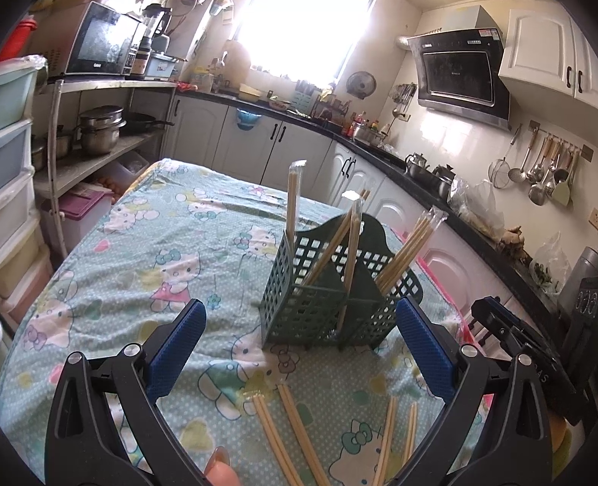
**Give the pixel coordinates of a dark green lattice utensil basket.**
(x=328, y=300)

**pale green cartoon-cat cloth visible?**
Yes

